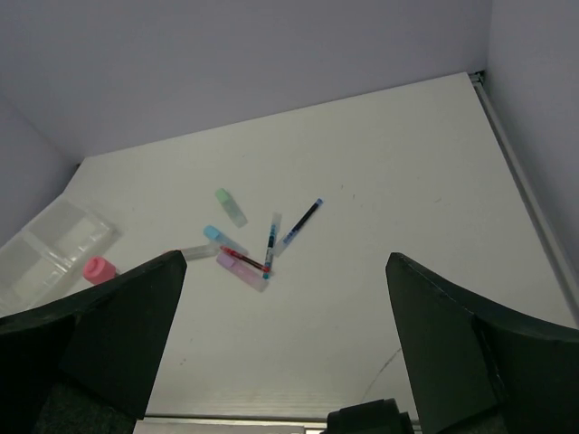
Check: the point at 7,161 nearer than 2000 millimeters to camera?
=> yes
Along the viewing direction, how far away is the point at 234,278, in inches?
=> 24.8 inches
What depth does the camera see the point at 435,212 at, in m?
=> 0.589 meters
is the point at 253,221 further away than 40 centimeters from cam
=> yes
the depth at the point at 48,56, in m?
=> 0.834 meters
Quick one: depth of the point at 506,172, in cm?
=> 59.4 centimeters
